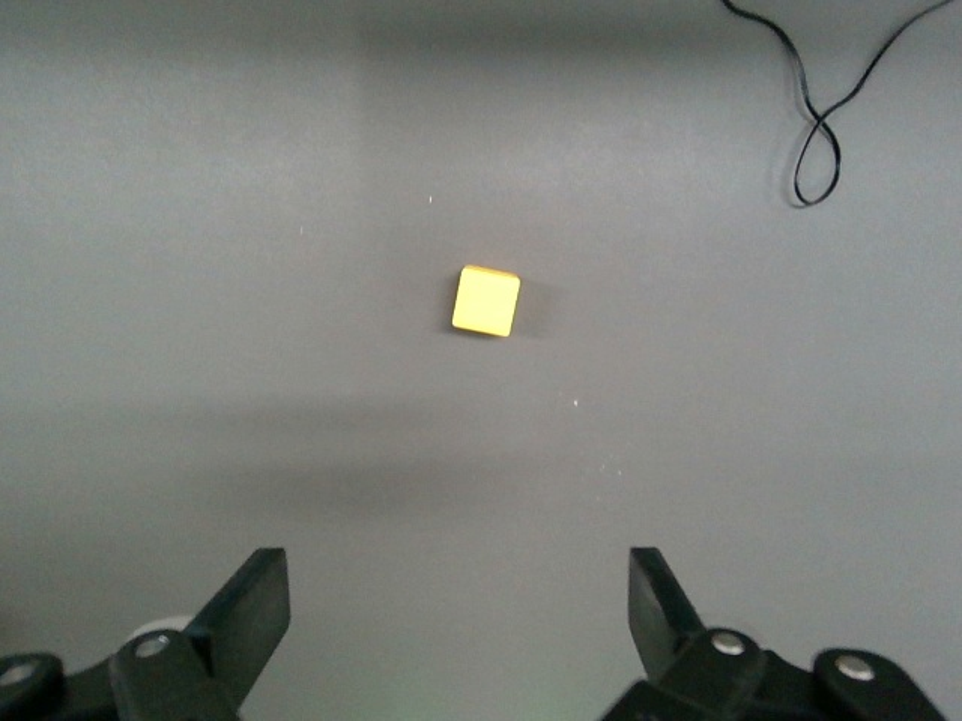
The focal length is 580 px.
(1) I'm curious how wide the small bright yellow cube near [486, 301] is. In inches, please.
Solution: 1.9
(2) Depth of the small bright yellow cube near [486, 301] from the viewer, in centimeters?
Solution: 49.7
